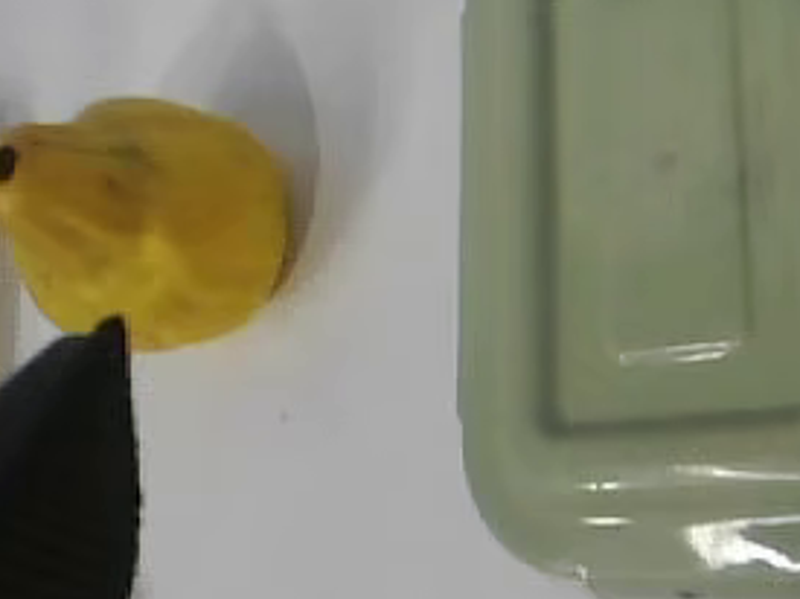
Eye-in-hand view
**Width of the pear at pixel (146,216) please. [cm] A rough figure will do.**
7 centimeters.

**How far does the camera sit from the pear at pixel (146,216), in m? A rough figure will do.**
0.35 meters.

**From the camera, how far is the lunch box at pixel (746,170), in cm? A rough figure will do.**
25 centimeters.

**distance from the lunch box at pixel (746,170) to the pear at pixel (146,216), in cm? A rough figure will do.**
17 centimeters.

